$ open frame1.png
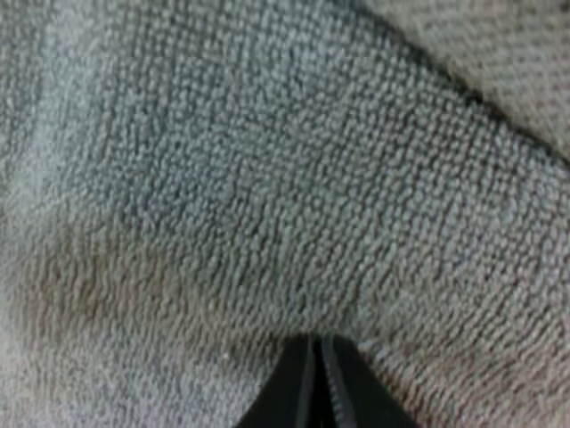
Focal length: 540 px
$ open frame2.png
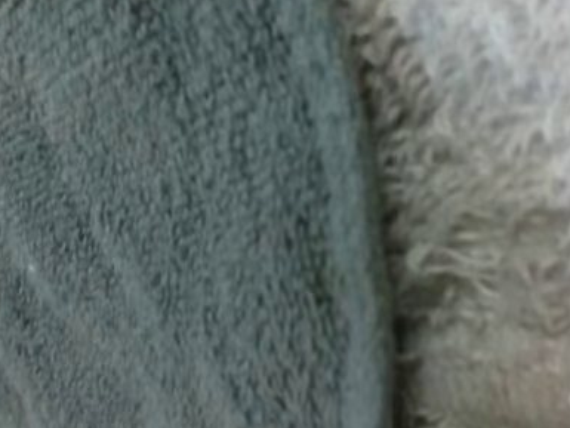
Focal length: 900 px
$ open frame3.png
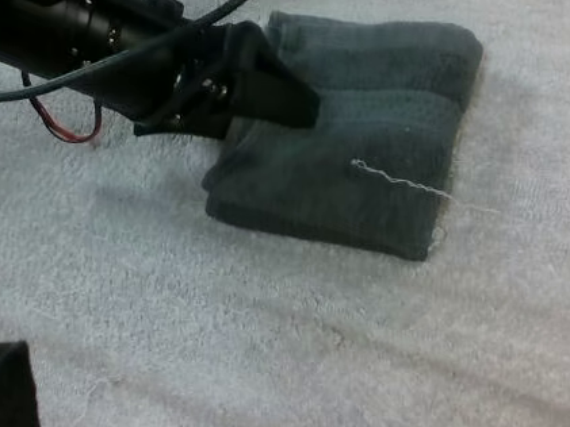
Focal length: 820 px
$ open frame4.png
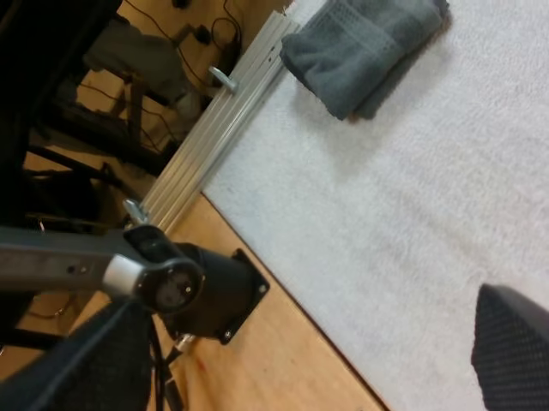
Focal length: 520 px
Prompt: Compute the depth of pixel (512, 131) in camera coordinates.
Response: 0.462 meters

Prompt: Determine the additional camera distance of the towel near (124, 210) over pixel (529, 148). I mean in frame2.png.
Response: 0.061 meters

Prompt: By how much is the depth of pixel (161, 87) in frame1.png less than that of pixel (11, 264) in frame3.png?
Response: 0.436 meters

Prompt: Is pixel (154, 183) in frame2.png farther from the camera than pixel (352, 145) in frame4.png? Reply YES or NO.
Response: NO

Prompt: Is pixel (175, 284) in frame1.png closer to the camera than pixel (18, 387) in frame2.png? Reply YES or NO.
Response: YES

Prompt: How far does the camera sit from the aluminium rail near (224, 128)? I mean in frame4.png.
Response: 0.746 meters

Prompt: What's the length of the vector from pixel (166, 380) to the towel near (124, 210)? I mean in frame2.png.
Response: 0.029 meters

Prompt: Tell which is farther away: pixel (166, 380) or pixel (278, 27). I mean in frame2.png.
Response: Pixel (166, 380)

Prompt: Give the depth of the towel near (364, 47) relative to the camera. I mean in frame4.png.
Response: 0.537 meters

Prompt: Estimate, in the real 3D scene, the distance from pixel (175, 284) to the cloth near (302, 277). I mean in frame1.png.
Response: 0.029 meters

